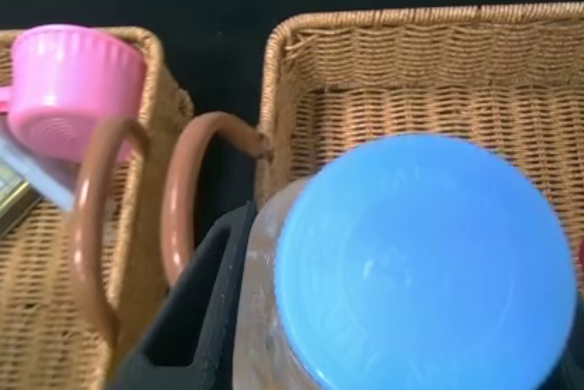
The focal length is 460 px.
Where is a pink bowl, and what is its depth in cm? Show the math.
Pixel: (76, 65)
Edge pixels: (25, 144), (97, 29)
Size in the image = sqrt((97 - 25)^2 + (144 - 29)^2) = 136 px
True size ≈ 8.9 cm
Depth = focal length * true size / size in the image = 460 * 8.9 / 136 = 30.1 cm
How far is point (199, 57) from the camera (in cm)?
38.2
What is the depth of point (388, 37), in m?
0.313
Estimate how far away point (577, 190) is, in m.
0.315
